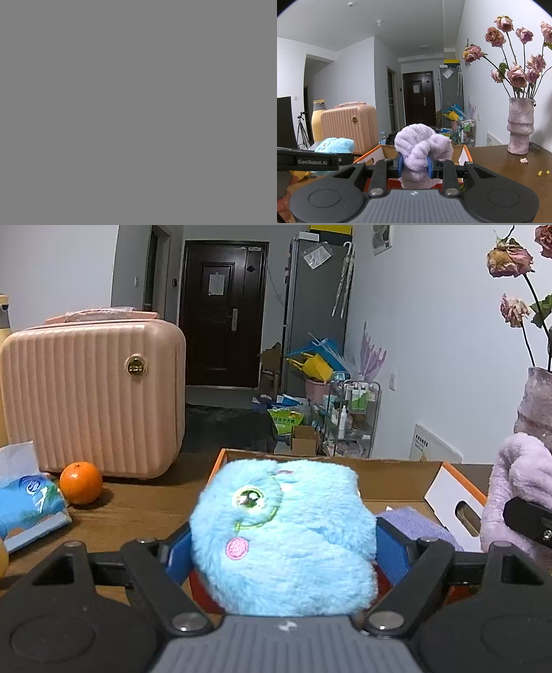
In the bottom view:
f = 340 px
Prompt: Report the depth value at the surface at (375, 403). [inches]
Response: around 80.8 in

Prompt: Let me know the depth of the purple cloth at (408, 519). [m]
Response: around 0.370 m

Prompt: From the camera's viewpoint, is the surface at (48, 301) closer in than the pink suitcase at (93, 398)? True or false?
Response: false

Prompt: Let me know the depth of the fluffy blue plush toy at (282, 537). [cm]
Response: around 12.1 cm

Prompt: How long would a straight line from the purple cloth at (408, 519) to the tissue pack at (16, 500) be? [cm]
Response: around 46.2 cm

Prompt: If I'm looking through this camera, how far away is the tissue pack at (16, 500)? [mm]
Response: around 301 mm

